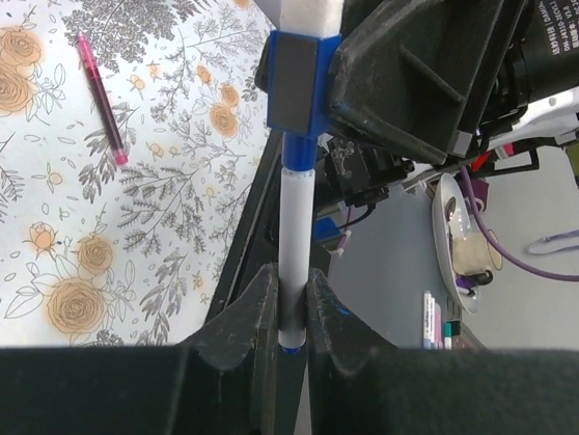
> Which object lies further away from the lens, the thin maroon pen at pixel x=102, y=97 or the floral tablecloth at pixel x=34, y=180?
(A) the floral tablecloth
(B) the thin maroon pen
B
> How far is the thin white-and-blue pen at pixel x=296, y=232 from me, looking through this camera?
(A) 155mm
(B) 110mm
B
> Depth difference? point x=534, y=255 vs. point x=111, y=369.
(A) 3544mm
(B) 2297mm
B
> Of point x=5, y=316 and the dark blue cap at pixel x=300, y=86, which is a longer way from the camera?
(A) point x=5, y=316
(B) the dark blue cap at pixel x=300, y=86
A
